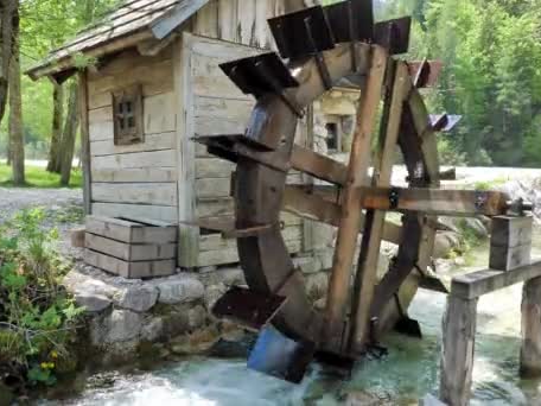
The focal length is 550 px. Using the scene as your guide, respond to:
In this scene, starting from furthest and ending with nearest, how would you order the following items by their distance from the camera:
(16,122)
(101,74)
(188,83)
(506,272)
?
(16,122), (101,74), (188,83), (506,272)

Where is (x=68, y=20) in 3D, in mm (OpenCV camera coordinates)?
(-2365, -2131, 6501)

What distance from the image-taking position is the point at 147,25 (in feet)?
15.1

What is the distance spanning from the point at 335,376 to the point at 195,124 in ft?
8.33

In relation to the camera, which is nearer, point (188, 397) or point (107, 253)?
point (188, 397)

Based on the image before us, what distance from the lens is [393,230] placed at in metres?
5.34

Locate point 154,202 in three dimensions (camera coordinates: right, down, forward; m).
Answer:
(-1.16, -0.01, 5.55)

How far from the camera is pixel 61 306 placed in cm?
418

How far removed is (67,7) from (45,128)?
54.0 ft

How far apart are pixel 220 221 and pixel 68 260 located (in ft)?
7.92

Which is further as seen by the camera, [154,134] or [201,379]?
[154,134]

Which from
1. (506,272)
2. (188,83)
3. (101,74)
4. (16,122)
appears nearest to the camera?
(506,272)

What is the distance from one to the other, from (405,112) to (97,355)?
347cm

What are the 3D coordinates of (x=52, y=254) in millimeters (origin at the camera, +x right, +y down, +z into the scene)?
(-1872, 444, 4785)

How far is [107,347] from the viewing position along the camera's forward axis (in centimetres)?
440

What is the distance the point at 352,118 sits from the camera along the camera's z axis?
26.6 ft

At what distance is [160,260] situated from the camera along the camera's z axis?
5039mm

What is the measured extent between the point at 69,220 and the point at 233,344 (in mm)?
4154

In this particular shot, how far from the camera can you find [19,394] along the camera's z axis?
3786 mm

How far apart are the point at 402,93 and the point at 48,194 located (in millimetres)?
9077

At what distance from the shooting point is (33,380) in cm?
391

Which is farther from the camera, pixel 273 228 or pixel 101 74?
pixel 101 74

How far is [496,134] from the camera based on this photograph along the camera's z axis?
31.6 metres
